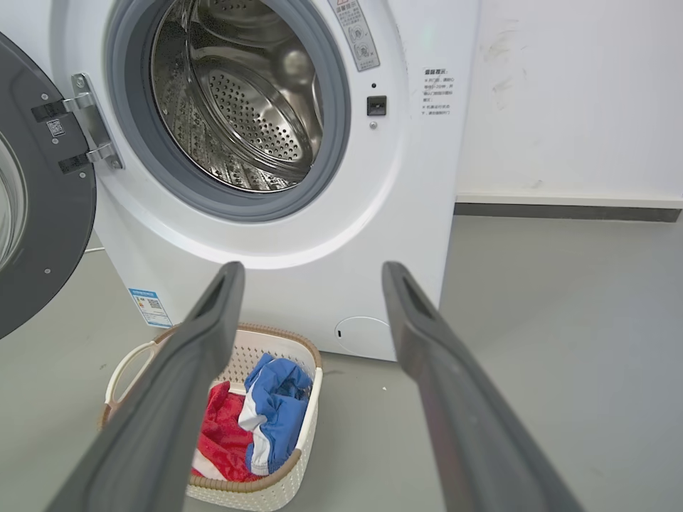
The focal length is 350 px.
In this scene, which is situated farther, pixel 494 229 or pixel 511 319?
pixel 494 229

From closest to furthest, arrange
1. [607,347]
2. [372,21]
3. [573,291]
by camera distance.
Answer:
[372,21], [607,347], [573,291]

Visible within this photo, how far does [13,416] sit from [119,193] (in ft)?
1.682

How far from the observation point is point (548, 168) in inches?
38.67

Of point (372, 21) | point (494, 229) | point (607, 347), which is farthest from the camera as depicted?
point (494, 229)

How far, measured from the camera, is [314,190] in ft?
1.609

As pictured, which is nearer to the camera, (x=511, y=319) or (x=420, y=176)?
(x=420, y=176)

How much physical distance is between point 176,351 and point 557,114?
1068 mm

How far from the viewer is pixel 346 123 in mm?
434

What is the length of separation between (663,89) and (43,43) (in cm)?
121.5

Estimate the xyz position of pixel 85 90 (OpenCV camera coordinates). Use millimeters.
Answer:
(-363, -236, 457)

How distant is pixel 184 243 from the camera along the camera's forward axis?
1.910ft

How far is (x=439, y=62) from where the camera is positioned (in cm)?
35.8

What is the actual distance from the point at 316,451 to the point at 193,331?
1.872ft

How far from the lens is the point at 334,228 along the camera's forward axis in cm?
52.1

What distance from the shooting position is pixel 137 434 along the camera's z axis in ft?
0.192

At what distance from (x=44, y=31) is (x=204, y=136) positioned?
414 millimetres

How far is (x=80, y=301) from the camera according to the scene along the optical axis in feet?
2.918

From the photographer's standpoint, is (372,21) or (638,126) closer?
(372,21)

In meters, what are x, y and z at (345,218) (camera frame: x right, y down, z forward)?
(0.003, -0.054, 0.509)

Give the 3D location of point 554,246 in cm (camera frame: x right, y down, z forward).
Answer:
(55.1, -2.5, 96.6)

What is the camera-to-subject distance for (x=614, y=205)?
1002mm

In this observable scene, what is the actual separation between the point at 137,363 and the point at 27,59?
44.8cm
